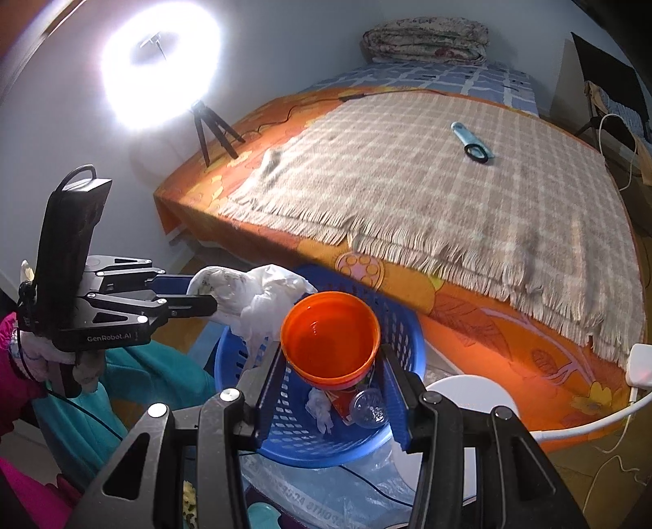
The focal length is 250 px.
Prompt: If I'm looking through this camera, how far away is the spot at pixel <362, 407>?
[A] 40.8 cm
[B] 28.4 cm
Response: [B] 28.4 cm

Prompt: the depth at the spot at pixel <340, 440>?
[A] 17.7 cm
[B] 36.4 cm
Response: [B] 36.4 cm

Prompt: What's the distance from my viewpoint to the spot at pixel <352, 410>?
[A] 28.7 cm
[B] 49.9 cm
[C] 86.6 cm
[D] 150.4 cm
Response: [A] 28.7 cm

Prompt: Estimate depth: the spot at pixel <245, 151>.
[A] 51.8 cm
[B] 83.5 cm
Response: [A] 51.8 cm

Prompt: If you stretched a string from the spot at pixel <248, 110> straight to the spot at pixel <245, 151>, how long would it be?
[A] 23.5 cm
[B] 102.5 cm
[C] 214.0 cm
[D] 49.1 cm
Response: [D] 49.1 cm

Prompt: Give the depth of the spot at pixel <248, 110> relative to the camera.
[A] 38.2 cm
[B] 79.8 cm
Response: [B] 79.8 cm

